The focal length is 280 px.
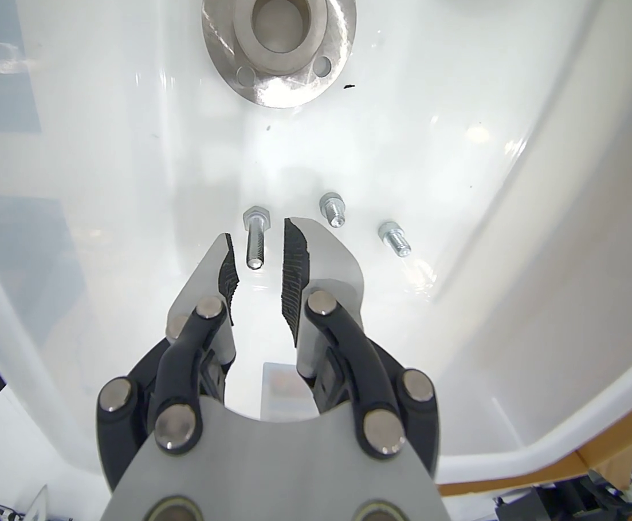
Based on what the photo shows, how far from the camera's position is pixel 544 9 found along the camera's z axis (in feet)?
0.338

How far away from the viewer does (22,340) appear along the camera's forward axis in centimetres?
5.3

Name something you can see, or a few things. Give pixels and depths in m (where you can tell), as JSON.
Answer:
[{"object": "long hex bolt", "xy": [255, 228], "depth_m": 0.130}, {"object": "steel flange", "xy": [279, 25], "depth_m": 0.082}, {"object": "clear tray", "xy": [504, 454]}]

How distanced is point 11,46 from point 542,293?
0.303m

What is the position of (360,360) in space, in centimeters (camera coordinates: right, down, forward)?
(1.1, 2.7, 7.6)

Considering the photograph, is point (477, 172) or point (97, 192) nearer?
point (97, 192)

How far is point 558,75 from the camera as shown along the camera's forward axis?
121 mm

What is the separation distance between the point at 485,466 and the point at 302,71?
0.191 metres

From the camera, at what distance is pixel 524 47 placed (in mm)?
111

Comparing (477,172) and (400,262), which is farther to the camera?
(400,262)

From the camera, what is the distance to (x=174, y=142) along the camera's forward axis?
0.379ft

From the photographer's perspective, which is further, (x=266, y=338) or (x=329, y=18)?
(x=266, y=338)

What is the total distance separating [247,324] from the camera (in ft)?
0.642

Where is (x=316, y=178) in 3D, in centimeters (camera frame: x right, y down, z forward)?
(-0.2, -4.1, 13.6)

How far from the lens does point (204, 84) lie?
0.104 meters

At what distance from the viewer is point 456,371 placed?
0.250 meters

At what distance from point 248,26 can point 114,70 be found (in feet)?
0.212

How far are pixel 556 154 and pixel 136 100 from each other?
0.682 ft
